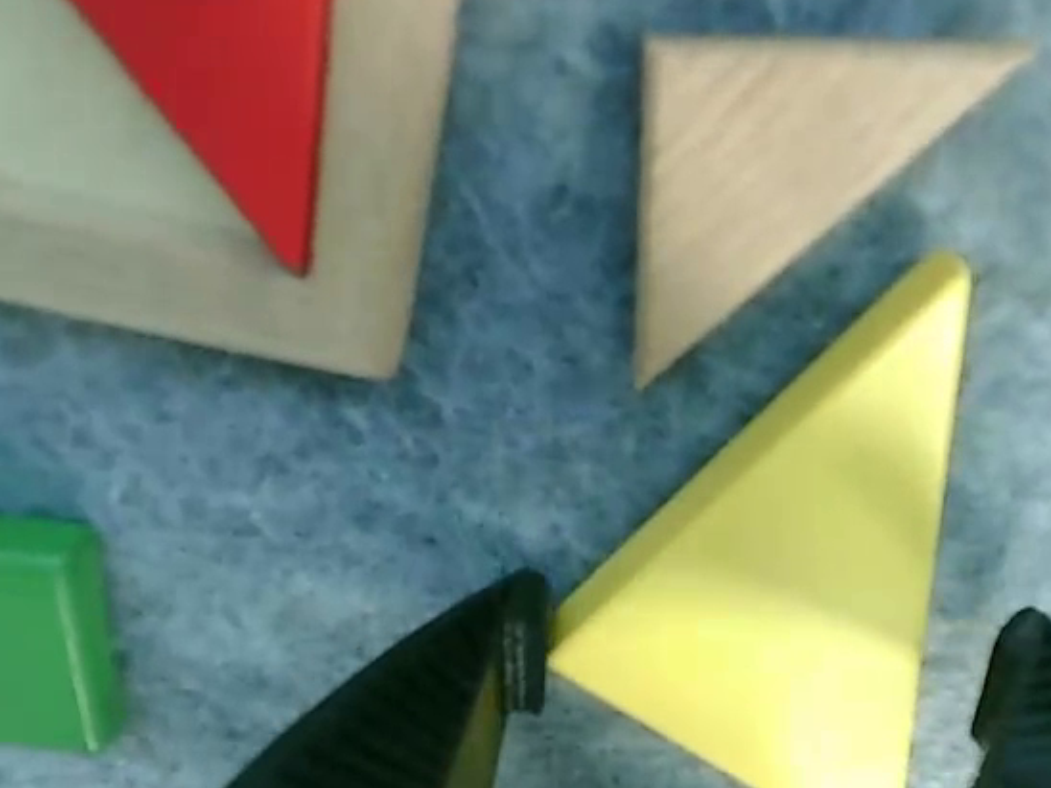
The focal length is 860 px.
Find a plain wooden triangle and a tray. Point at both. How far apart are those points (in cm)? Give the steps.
Plain wooden triangle: pixel (768, 148), depth ≈ 7.9 cm
Tray: pixel (376, 225), depth ≈ 8.3 cm
Offset in the image plane ≈ 3.7 cm
Depth offset = 8.3 − 7.9 = 0.4 cm
Straight-line distance = √(offset in the image plane² + depth offset²) = √(3.7² + 0.4²) = 3.7 cm
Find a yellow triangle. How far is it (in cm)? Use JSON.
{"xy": [806, 589], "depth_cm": 10.4}
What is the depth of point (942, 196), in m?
0.091
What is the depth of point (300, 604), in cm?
11.7
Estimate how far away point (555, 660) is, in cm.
11.0
